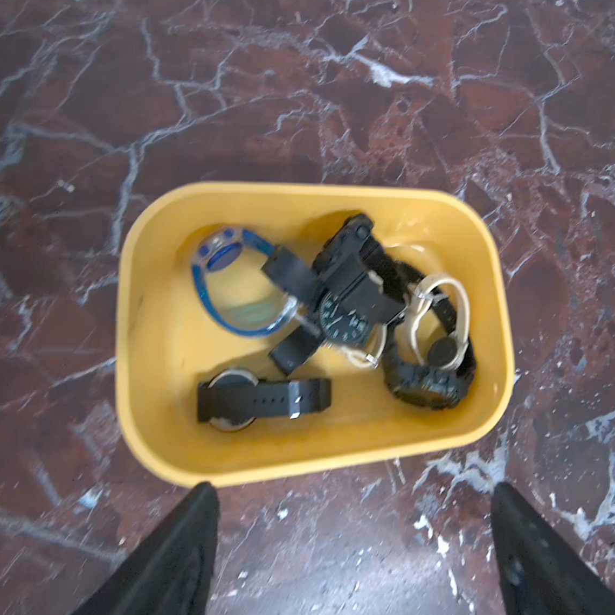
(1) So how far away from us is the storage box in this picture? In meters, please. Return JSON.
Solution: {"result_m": 0.256}
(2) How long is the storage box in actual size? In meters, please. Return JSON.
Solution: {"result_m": 0.246}
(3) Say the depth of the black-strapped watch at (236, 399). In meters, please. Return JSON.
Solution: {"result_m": 0.242}
